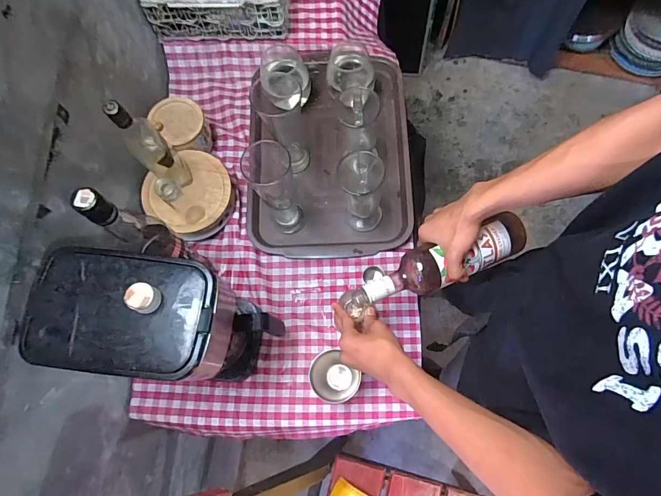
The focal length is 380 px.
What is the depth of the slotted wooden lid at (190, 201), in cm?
66.7
